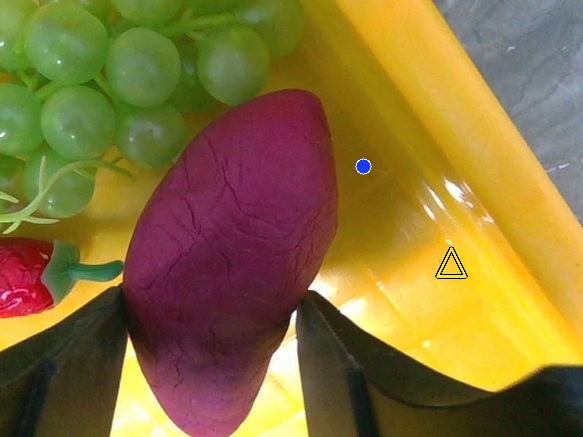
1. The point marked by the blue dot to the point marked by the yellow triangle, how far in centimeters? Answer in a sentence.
The actual distance between the point marked by the blue dot and the point marked by the yellow triangle is close to 4.3 centimetres.
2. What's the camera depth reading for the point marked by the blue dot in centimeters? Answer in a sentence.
Looking through the camera, the point marked by the blue dot is about 15.6 centimetres away.
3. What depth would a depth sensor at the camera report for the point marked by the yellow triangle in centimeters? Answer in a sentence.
Along the camera's viewing axis, the point marked by the yellow triangle is 16.6 centimetres out.
